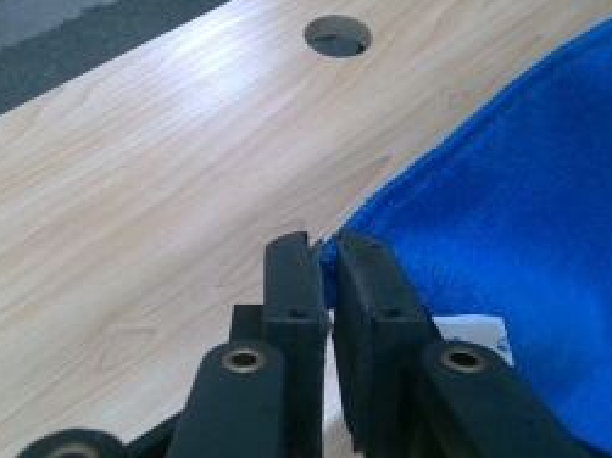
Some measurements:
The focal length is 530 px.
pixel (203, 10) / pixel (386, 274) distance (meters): 1.45
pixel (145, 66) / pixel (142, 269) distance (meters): 0.16
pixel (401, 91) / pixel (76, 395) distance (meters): 0.27
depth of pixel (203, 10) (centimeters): 139
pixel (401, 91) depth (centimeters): 36
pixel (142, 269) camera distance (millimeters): 270
